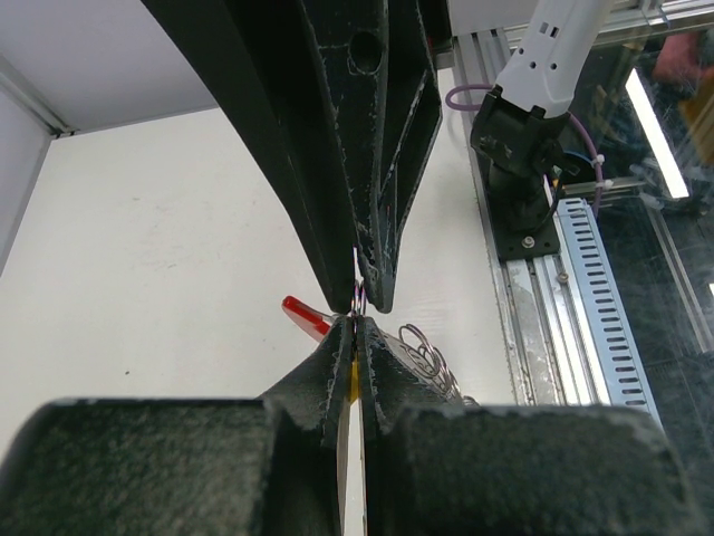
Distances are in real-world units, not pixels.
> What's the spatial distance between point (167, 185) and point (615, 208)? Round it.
approximately 0.62 metres
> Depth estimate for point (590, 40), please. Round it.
approximately 0.37 metres
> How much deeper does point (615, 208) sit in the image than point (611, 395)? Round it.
approximately 0.09 metres
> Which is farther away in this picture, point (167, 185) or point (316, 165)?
point (167, 185)
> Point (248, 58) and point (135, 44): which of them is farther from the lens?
point (135, 44)
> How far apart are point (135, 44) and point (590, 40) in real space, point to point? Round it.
approximately 0.64 metres
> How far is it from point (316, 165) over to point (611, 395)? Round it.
approximately 0.42 metres
